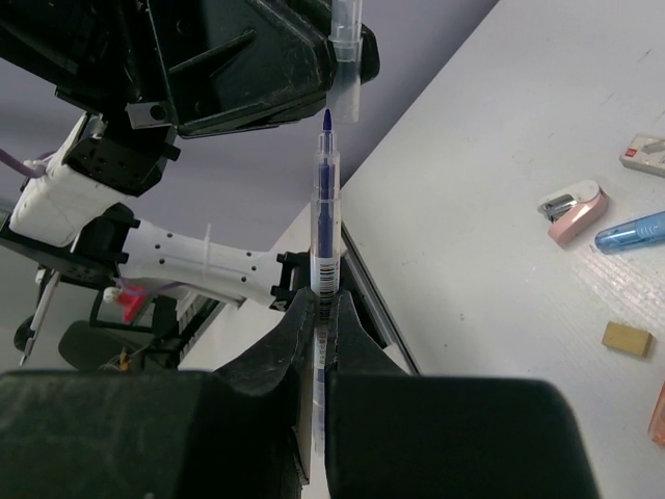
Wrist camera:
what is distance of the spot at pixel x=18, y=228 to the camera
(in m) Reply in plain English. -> The range from the camera to the spot at pixel x=18, y=228 is 0.400 m.
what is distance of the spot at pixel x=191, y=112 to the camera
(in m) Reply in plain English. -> The range from the camera to the spot at pixel x=191, y=112 is 0.162 m.
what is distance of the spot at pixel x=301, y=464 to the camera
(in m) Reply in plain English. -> The range from the camera to the spot at pixel x=301, y=464 is 0.067 m.
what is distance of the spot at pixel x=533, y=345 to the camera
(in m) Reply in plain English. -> The range from the camera to the spot at pixel x=533, y=345 is 0.421 m.
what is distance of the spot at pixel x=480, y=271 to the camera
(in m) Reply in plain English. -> The range from the camera to the spot at pixel x=480, y=271 is 0.502 m.
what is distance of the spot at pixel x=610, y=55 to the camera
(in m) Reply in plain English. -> The range from the camera to the spot at pixel x=610, y=55 is 0.480 m.
